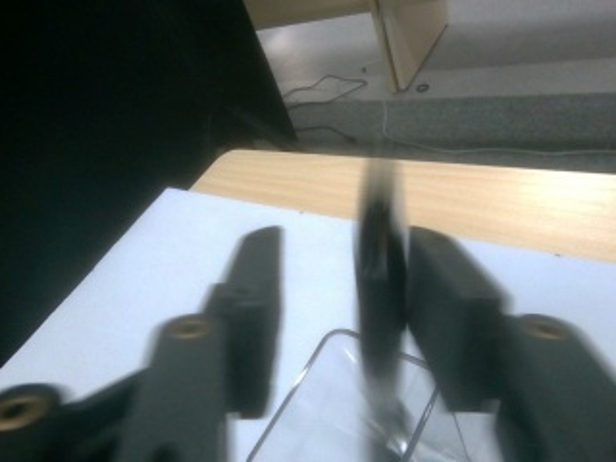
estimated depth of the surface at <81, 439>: 6.3 centimeters.
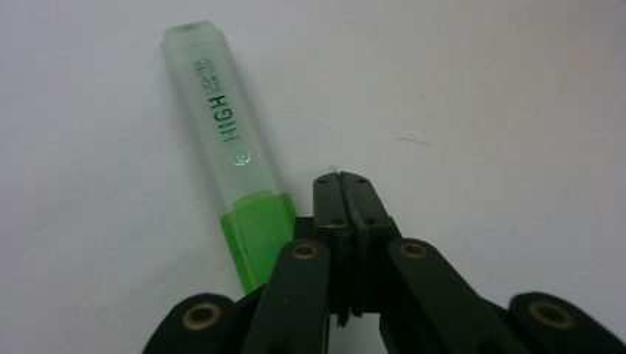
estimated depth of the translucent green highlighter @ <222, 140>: 11.5 centimeters.
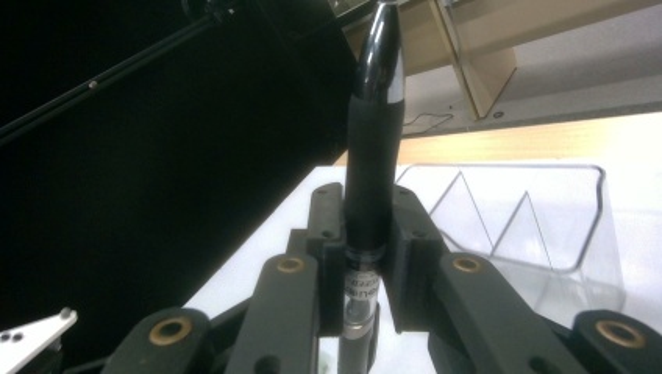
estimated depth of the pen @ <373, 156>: 7.9 centimeters.
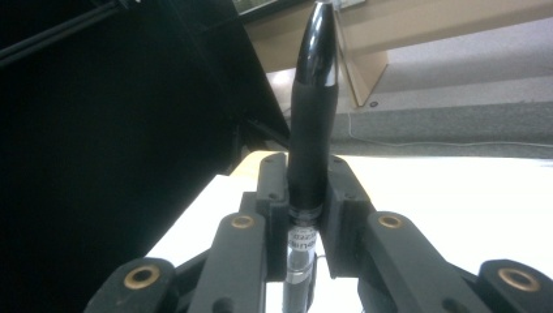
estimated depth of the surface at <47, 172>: 93.8 centimeters.
